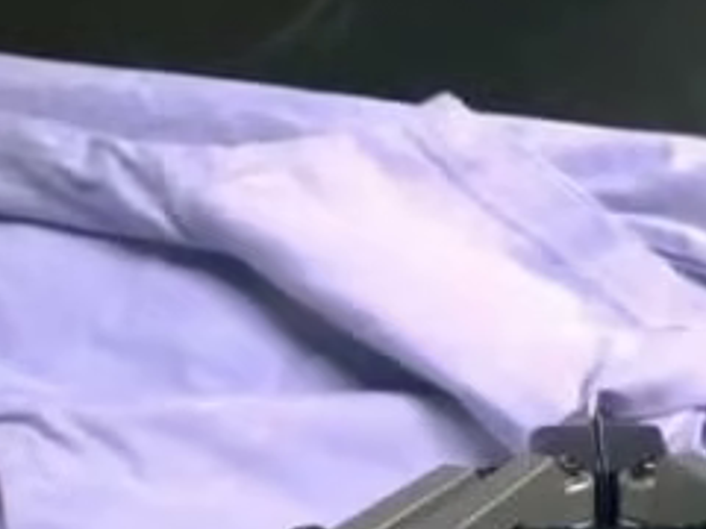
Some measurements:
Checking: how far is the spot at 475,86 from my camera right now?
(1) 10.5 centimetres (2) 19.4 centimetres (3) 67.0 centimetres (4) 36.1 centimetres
(4)

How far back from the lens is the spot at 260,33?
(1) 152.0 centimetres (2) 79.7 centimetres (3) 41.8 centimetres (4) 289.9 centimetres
(3)

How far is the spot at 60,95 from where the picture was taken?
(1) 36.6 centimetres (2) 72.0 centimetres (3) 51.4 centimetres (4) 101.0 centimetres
(1)

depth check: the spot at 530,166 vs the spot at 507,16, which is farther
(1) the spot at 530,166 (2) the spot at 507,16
(2)

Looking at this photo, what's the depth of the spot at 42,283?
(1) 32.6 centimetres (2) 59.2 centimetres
(1)

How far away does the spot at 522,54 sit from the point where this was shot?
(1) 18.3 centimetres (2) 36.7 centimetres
(2)

